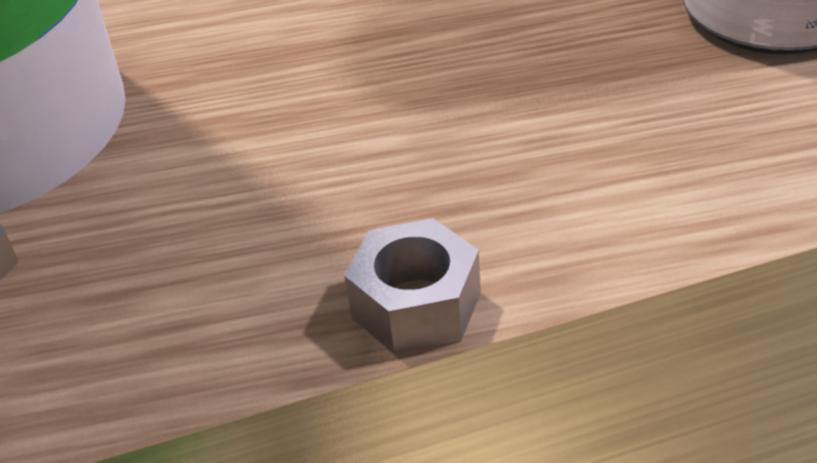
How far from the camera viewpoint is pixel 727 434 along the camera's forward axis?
0.201 metres

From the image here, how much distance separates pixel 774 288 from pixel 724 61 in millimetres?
101

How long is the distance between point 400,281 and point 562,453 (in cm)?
6.6

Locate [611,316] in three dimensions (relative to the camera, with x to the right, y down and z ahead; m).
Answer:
(0.041, 0.017, 0.224)

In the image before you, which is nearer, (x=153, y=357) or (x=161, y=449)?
(x=161, y=449)

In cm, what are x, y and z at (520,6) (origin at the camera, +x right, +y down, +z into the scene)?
(3.4, -6.9, 33.8)

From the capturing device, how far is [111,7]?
357 millimetres

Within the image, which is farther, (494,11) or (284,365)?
(494,11)

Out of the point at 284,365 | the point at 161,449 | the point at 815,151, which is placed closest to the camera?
the point at 161,449

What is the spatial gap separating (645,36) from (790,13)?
42mm

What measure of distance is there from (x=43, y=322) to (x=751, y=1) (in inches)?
7.82

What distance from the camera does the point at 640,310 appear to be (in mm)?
225

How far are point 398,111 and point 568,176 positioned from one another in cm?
5.4

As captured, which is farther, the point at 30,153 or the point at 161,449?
the point at 30,153

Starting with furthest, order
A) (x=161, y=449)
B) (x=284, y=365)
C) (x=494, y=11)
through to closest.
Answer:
(x=494, y=11) → (x=284, y=365) → (x=161, y=449)

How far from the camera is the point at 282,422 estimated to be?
21.1 centimetres

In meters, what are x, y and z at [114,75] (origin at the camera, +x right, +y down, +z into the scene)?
(-0.082, -0.043, 0.307)

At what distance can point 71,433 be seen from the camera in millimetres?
228

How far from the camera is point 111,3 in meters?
0.359

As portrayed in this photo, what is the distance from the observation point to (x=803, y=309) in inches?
8.73

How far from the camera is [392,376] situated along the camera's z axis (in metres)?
0.217

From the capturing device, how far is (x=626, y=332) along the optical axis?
22.1cm

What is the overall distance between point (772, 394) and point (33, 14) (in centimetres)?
18.7
